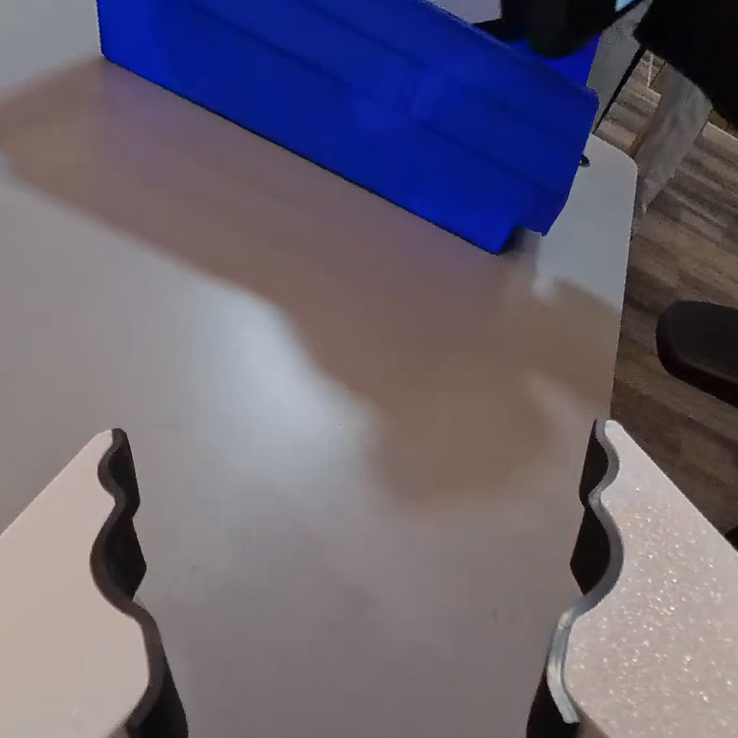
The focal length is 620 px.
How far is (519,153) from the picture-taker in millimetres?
364

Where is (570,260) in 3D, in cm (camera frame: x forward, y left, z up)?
(44.2, -13.7, 6.5)

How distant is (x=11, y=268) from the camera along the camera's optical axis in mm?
261

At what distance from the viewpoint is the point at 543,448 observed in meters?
0.29

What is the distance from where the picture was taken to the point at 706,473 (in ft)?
5.22

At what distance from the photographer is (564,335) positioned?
37.3 centimetres

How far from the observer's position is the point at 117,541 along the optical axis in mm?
93

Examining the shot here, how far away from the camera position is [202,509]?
0.21m

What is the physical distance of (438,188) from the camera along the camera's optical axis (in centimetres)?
39.3

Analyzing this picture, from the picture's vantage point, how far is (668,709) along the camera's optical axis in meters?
0.06

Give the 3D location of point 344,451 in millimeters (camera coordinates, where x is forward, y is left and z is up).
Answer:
(250, 10, -37)
